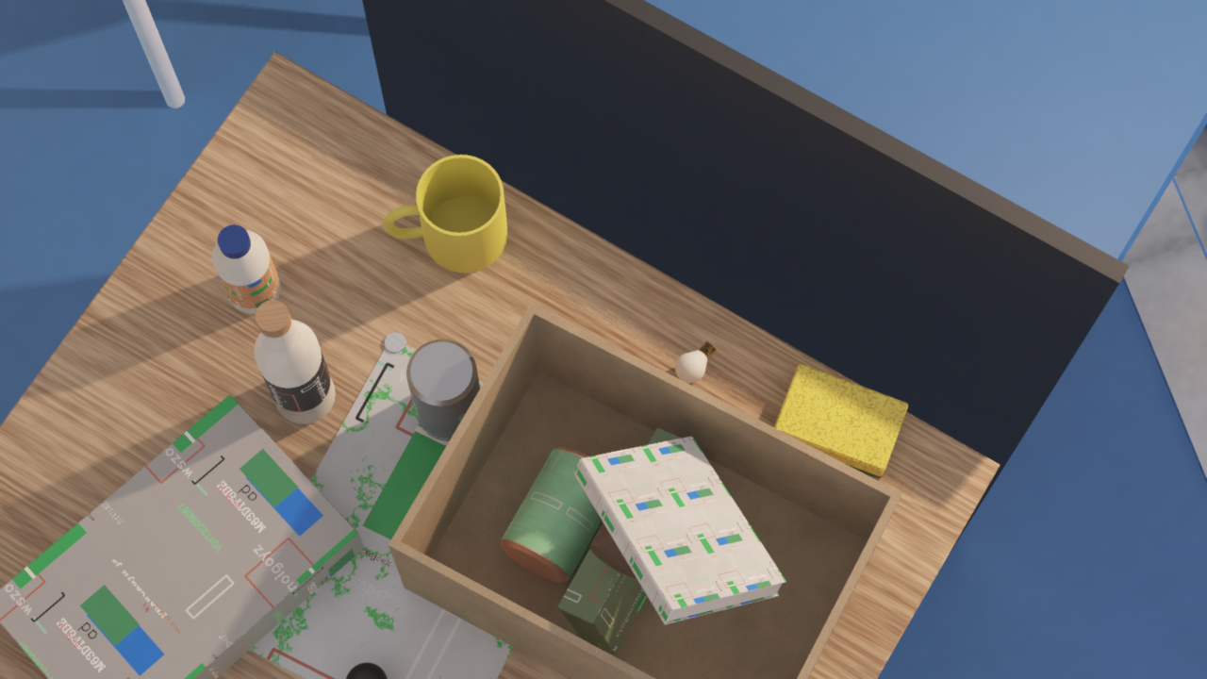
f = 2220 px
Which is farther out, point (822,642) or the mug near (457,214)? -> mug near (457,214)
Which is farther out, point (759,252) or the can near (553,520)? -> point (759,252)
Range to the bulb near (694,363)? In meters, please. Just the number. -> 2.2
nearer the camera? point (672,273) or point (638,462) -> point (638,462)
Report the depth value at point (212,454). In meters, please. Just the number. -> 2.1
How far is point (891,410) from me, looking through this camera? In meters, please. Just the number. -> 2.2
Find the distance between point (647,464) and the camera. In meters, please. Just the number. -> 2.0
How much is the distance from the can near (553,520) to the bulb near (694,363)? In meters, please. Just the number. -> 0.2
